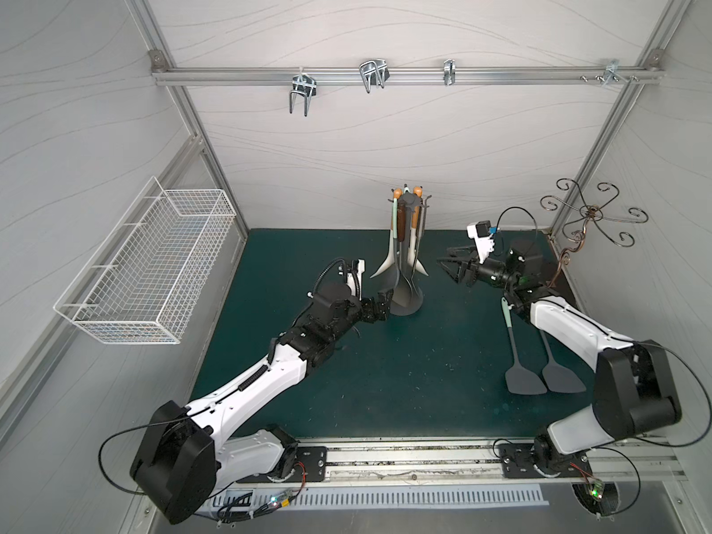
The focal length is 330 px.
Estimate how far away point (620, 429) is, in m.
0.452
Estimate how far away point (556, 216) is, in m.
1.220
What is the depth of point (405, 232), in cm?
79.0
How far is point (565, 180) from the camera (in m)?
0.893
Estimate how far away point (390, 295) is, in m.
0.743
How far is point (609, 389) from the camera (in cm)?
45.5
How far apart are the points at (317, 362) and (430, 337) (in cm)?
46.4
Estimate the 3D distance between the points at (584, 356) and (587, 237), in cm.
46.3
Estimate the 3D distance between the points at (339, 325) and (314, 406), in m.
0.339
